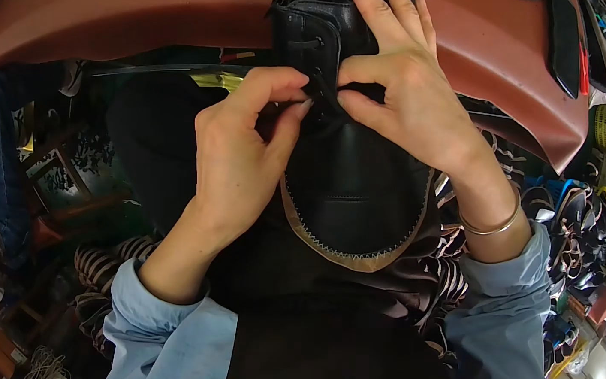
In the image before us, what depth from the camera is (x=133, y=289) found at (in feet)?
0.63

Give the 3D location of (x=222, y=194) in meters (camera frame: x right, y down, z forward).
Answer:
(-0.049, 0.003, 0.155)

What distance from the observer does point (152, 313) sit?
7.33 inches

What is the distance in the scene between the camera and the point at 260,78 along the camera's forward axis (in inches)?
5.38

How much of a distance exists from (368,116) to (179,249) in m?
0.17

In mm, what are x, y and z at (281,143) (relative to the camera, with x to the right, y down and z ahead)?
(-13, -30, 168)

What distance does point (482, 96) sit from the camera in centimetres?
30.6

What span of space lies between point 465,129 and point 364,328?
238 millimetres

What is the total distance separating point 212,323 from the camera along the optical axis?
181mm

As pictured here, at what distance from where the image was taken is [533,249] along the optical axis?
0.16 meters

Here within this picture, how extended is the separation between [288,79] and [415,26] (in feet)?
0.32

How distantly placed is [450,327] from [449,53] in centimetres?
28.0

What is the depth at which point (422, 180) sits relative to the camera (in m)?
0.24

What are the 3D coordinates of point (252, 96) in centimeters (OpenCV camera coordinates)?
(-2.7, -5.1, 13.6)

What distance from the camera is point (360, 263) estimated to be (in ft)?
0.79

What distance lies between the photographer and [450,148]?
5.69 inches

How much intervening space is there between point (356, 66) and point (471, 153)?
92mm

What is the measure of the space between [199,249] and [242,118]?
9.9cm
